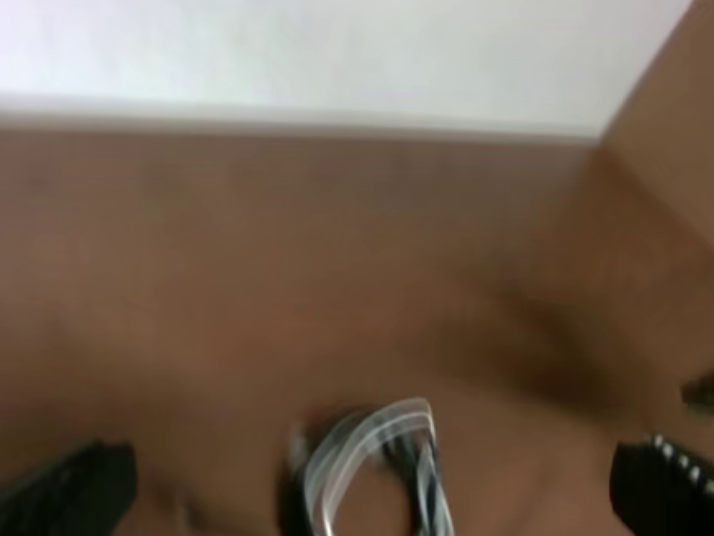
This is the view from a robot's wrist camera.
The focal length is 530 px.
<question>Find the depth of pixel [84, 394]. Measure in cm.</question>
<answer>about 39.0 centimetres</answer>
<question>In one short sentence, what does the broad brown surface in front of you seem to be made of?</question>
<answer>It looks like wood or a wood-like board, though the blur makes it hard to be sure.</answer>
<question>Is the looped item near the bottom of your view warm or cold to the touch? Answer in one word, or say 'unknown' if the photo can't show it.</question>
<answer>Unknown</answer>
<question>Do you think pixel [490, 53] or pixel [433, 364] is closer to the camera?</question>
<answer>pixel [433, 364]</answer>
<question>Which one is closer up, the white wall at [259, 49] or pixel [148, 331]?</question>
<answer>pixel [148, 331]</answer>
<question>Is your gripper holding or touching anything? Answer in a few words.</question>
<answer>Nothing visible between the fingers.</answer>
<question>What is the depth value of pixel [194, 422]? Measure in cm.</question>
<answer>about 40.2 centimetres</answer>
